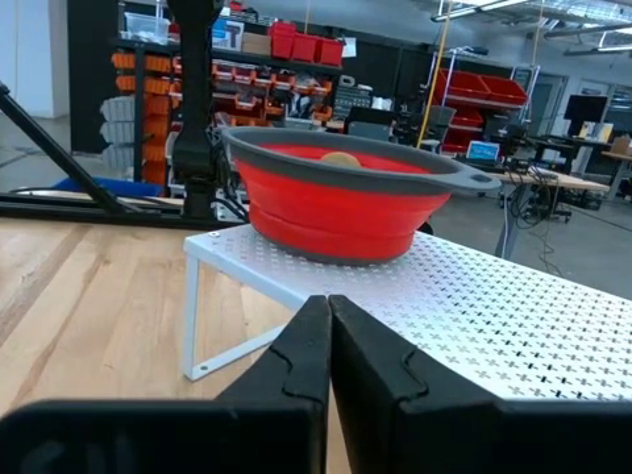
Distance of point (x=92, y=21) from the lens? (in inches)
The range from the camera to point (x=92, y=21) is 148.2 in.

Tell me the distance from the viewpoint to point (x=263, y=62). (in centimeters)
In this image, the depth of point (x=263, y=62) is roughly 216.4 cm.

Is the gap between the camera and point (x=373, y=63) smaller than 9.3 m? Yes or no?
yes

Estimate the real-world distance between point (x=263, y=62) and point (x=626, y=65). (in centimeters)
The real-world distance between point (x=263, y=62) and point (x=626, y=65) is approximately 505.9 cm.

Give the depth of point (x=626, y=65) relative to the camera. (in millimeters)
The depth of point (x=626, y=65) is 5220 mm.

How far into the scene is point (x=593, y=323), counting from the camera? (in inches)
The range from the camera to point (x=593, y=323) is 12.0 in.

